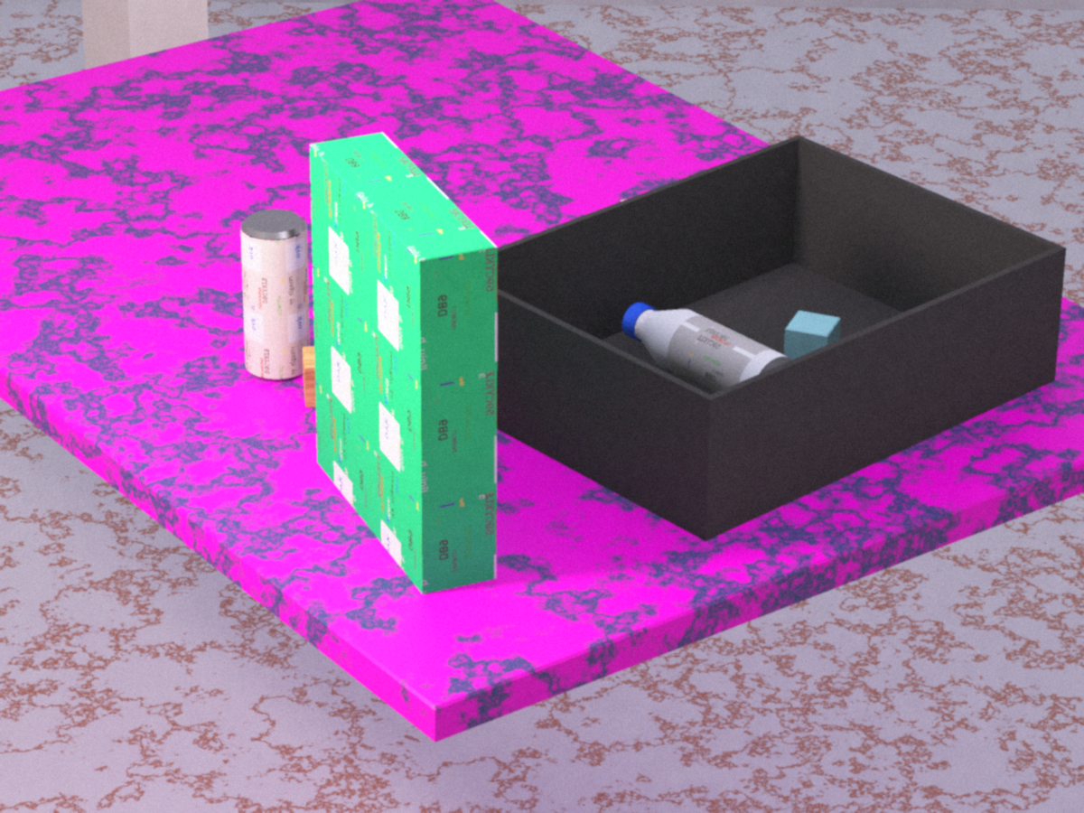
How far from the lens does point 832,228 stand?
3060 millimetres

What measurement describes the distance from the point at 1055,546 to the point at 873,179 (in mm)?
1236

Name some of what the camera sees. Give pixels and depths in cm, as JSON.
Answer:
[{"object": "can", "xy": [275, 294], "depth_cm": 286.8}, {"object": "bottle", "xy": [698, 347], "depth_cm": 286.8}]

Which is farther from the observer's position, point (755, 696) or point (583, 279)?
point (755, 696)

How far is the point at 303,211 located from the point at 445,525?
26.69 inches

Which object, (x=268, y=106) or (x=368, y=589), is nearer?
(x=368, y=589)

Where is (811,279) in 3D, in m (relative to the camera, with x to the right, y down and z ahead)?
(0.233, -0.109, 3.081)

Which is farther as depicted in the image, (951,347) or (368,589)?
(951,347)

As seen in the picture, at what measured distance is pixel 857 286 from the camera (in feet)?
10.034

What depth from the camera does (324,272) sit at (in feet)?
8.808

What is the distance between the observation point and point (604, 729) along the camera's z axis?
3.793 metres

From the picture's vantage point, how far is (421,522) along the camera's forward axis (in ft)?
8.480

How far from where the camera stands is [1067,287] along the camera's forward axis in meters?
4.754

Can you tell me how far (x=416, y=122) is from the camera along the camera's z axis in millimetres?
3383

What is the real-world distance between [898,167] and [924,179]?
52mm

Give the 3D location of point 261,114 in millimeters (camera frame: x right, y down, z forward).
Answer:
(-267, -278, 3397)

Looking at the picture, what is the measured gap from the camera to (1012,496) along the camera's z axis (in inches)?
108.85

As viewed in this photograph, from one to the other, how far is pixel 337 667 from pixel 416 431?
4.507 ft
